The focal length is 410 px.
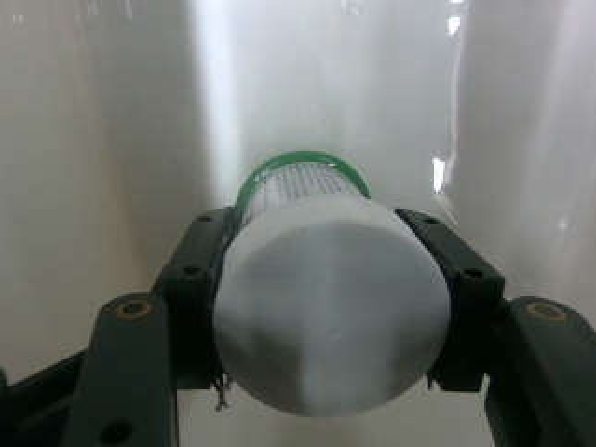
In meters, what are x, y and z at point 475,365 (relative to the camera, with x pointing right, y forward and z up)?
(0.035, 0.081, -0.028)

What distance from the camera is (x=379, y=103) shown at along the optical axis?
122mm

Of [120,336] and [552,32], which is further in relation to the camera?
[552,32]

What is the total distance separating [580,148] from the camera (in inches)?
5.18

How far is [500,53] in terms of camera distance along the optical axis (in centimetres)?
11.8

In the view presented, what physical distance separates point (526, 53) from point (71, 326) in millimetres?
178

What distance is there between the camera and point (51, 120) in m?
0.117

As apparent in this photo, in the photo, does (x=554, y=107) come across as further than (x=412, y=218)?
Yes

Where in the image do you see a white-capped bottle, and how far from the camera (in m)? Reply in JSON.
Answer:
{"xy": [330, 308], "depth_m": 0.073}

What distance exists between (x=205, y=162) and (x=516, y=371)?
0.318 ft

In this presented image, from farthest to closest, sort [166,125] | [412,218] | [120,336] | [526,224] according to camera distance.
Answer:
[526,224] > [166,125] > [412,218] > [120,336]

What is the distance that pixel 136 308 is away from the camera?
2.83 inches

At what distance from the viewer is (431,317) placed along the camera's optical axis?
7.5 centimetres

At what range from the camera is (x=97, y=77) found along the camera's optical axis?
0.113 metres

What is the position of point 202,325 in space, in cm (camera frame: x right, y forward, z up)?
(-1.9, 7.7, -2.0)

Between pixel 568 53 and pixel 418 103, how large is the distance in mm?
43

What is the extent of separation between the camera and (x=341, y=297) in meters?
0.072
